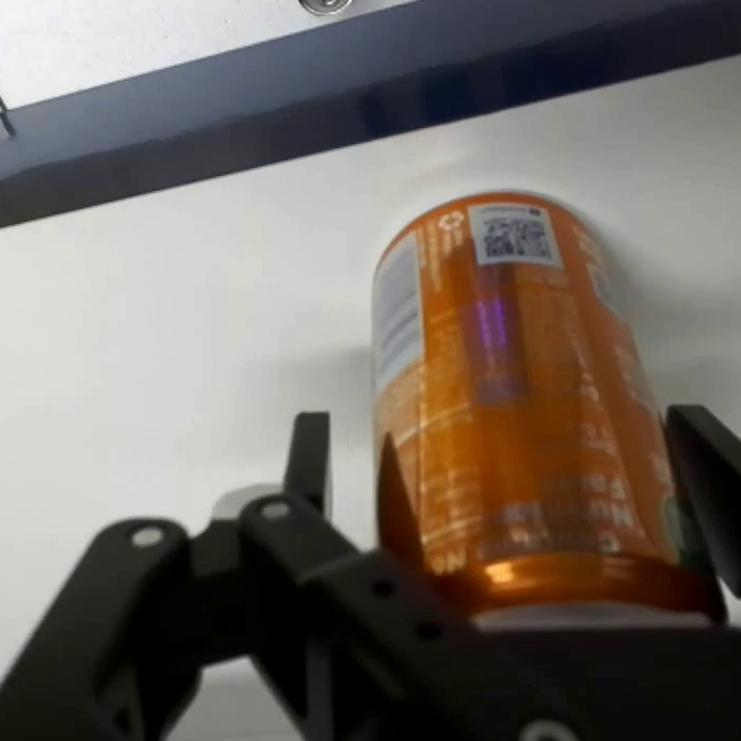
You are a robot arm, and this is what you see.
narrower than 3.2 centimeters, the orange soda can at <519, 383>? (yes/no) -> no
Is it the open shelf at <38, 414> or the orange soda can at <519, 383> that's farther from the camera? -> The open shelf is the more distant one.
